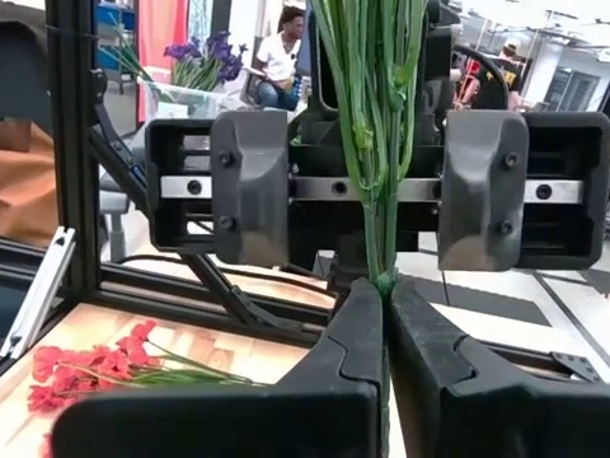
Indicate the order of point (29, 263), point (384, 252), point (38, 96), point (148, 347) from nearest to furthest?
1. point (384, 252)
2. point (148, 347)
3. point (29, 263)
4. point (38, 96)

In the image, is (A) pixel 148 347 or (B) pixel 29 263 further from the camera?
(B) pixel 29 263

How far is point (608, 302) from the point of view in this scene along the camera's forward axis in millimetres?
2703

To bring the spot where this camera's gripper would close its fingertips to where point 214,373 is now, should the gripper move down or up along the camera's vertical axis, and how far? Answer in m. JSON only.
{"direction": "down", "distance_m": 0.147}

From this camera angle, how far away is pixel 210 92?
109.4 cm

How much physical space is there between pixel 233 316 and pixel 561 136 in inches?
19.64

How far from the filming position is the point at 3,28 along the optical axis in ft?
3.527

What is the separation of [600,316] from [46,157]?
119.48 inches

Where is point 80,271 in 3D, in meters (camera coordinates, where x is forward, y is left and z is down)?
(0.561, 0.288, 0.055)

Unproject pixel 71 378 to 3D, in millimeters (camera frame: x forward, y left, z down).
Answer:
(441, 236, 152)

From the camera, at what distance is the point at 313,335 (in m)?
0.574

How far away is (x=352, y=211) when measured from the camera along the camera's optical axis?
0.169 meters

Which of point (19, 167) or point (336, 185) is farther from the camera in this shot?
point (19, 167)

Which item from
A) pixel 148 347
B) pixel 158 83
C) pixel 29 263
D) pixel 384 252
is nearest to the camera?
pixel 384 252

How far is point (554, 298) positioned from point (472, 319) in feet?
7.954

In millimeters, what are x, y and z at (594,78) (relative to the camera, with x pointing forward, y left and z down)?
(4251, -3218, -1681)

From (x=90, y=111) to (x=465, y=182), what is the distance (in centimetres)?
45.8

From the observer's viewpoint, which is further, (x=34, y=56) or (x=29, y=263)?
(x=34, y=56)

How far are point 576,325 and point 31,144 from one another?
2805 millimetres

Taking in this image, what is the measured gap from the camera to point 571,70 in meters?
4.353

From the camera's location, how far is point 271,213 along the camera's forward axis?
15.3 cm

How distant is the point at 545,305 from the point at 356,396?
2.956 meters

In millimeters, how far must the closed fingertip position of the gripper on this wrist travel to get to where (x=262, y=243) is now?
62

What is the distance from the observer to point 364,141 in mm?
103

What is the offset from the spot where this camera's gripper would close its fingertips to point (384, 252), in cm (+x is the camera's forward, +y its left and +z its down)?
(0.0, 0.0, -1.3)

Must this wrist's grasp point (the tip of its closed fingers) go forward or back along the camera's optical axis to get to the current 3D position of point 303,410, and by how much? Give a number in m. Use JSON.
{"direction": "back", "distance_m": 0.073}

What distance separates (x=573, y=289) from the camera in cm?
279.0
